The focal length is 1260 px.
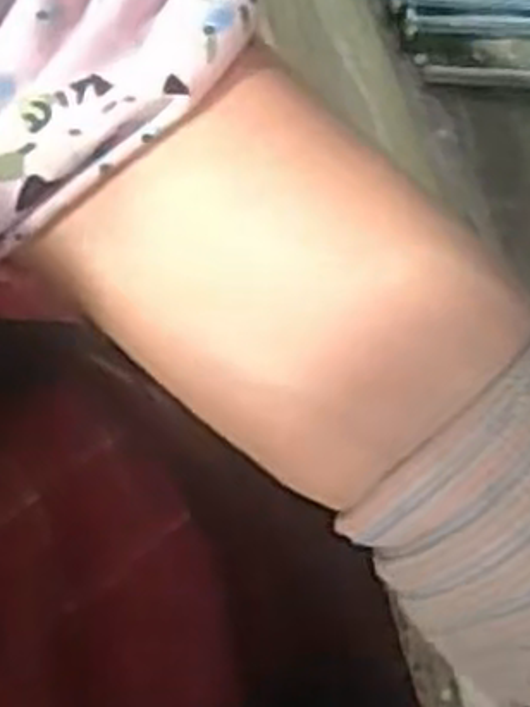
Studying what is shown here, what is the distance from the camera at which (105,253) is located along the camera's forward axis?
25.1 cm

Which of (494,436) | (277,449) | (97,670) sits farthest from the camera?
(97,670)

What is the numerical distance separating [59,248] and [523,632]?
4.52 inches

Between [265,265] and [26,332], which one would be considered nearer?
[265,265]

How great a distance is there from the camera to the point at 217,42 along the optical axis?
0.236m

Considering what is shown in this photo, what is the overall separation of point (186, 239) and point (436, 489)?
6.7 cm

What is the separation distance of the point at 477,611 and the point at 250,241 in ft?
0.264

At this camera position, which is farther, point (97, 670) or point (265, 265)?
point (97, 670)

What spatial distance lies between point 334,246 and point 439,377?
3.1cm

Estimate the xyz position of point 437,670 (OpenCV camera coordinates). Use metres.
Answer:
(0.045, 0.080, 0.334)

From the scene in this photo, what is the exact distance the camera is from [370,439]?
0.238m

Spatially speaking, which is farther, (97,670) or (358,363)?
(97,670)

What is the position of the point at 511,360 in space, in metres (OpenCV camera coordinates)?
(0.044, 0.001, 0.223)

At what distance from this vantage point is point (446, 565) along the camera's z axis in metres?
0.238

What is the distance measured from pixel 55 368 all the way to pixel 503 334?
166 mm

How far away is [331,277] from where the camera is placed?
0.236m

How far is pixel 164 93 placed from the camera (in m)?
0.234

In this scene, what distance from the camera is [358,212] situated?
234mm

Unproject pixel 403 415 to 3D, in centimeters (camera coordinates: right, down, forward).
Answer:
(2.5, 1.1, 23.1)

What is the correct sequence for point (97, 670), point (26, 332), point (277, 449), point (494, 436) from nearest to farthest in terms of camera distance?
point (494, 436) < point (277, 449) < point (97, 670) < point (26, 332)

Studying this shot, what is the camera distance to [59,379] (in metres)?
0.358

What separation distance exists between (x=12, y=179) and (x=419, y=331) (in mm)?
81

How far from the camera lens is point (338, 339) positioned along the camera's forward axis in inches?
9.28
